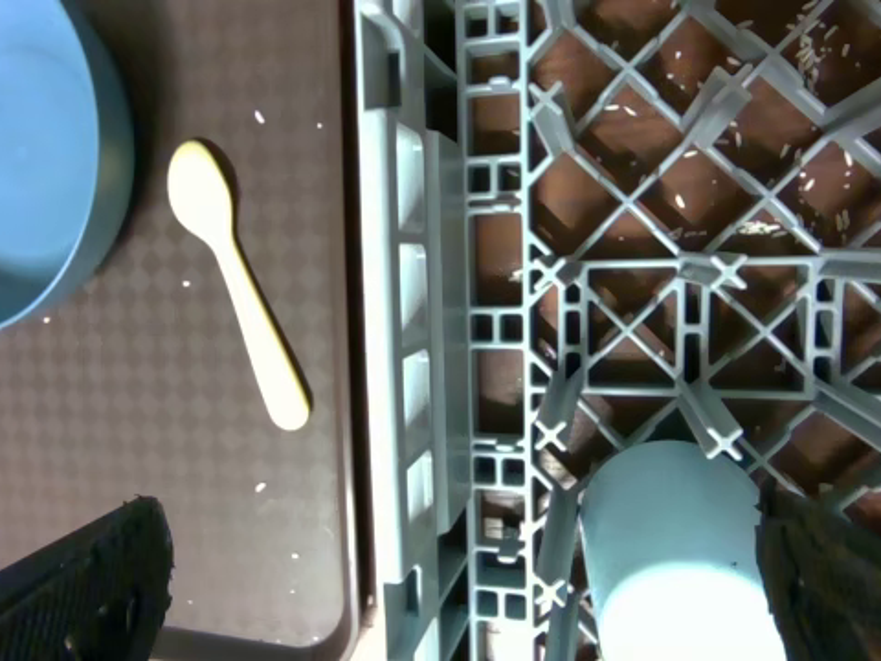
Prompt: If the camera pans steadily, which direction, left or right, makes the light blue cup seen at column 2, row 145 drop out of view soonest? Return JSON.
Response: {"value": "right"}

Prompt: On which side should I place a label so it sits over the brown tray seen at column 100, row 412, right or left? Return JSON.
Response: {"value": "left"}

